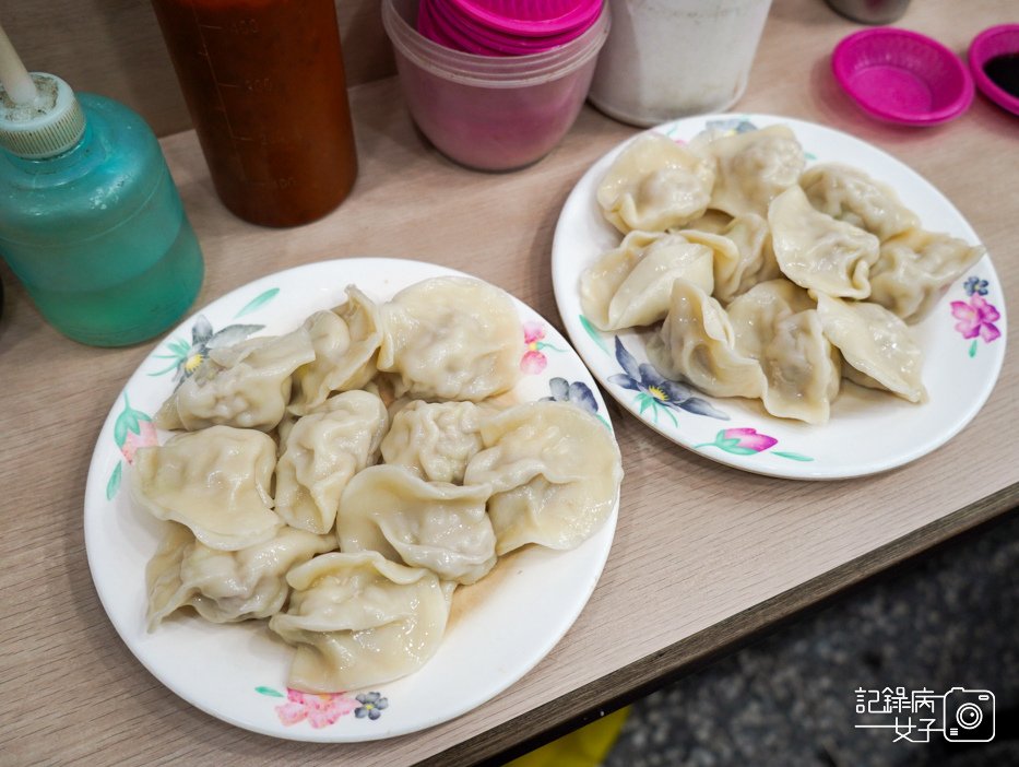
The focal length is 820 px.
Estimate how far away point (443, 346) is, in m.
0.361
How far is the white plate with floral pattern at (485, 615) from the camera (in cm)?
29.7
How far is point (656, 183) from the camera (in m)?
0.424
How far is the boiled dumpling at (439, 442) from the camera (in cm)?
34.1
